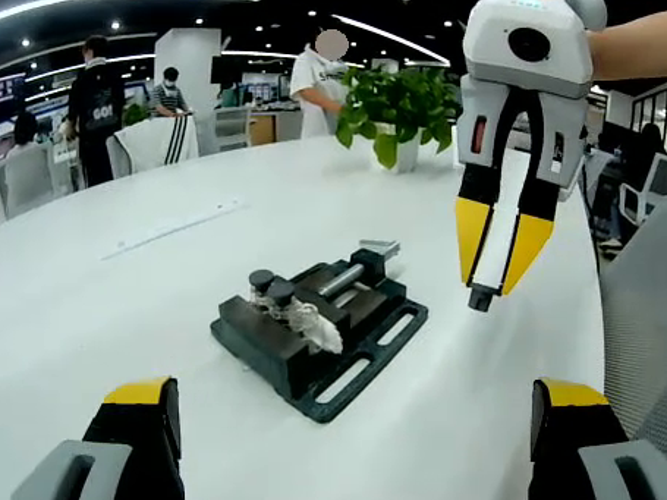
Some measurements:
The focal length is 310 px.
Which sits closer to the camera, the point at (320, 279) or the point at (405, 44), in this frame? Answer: Going with the point at (320, 279).
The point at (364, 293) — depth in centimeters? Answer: Close to 26.9 cm.
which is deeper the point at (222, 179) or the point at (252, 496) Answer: The point at (222, 179) is more distant.
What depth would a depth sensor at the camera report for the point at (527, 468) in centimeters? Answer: Its depth is about 13.0 cm.
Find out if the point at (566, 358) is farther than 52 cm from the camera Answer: No.
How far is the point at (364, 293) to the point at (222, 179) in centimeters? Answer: I get 59.3 cm.
